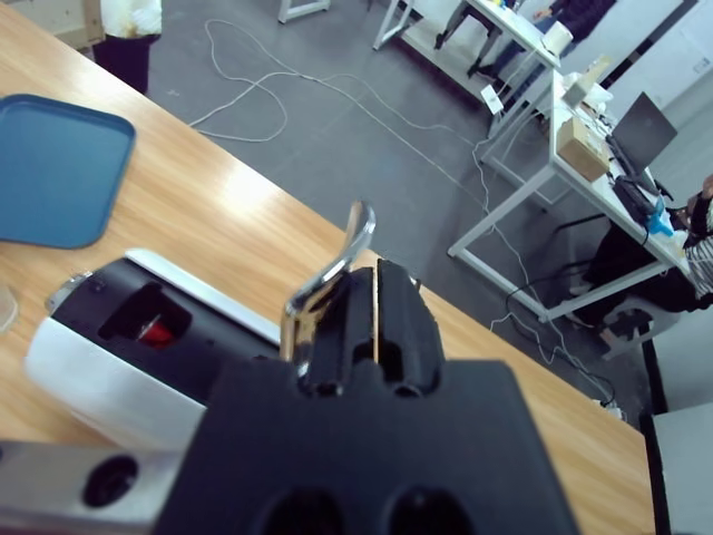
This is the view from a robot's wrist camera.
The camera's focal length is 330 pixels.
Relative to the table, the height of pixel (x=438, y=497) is 37.8 cm.
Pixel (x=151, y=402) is 20.6 cm above the table.
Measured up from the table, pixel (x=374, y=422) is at 37.1 cm.
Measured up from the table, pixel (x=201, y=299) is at 21.0 cm.
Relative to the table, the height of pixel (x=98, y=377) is 20.4 cm.
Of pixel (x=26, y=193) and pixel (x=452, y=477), pixel (x=26, y=193) is lower.
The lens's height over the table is 41.9 cm.
